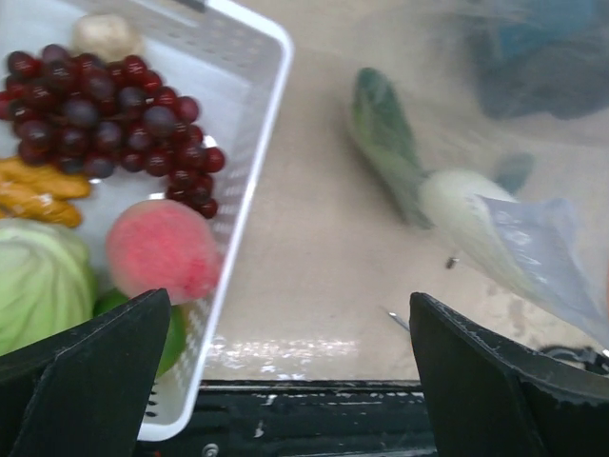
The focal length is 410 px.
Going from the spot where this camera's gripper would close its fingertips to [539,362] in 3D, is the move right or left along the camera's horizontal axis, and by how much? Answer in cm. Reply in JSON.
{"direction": "right", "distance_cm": 5.4}

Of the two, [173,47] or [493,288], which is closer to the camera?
[173,47]

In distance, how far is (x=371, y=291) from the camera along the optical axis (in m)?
0.42

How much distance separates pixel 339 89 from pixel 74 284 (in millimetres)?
287

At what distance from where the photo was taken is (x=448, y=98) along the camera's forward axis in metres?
0.45

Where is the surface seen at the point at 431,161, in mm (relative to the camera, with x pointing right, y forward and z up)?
(138, 443, 73)

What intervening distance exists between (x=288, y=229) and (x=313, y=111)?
0.12 metres

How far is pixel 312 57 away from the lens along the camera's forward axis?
39.1cm

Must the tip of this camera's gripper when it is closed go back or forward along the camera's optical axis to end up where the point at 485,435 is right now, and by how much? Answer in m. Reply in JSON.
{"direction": "back", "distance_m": 0.063}

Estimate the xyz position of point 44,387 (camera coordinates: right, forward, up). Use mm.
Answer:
(-49, 77, -30)

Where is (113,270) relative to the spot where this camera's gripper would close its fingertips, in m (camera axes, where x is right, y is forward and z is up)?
(-0.116, 0.115, -0.002)

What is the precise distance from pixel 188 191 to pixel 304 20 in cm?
20.2

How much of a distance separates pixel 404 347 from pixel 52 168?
0.36m

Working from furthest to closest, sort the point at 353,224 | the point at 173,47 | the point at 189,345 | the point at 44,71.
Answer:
the point at 353,224 → the point at 173,47 → the point at 189,345 → the point at 44,71

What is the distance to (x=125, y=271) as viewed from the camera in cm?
25.7

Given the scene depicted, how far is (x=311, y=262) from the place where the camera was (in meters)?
0.40

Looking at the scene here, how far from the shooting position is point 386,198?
0.42 meters

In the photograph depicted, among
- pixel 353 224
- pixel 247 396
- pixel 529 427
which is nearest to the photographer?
pixel 529 427

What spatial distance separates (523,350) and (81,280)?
0.25 meters

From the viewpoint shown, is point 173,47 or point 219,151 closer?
point 219,151

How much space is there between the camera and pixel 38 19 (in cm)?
30.8

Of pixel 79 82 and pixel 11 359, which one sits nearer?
pixel 11 359

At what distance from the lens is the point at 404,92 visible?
0.43 meters

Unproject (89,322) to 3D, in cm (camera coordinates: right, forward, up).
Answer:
(-5.7, 10.8, -2.5)

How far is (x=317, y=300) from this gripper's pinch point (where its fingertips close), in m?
0.26

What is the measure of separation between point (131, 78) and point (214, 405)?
275 millimetres

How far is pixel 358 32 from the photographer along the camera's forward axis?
0.41m
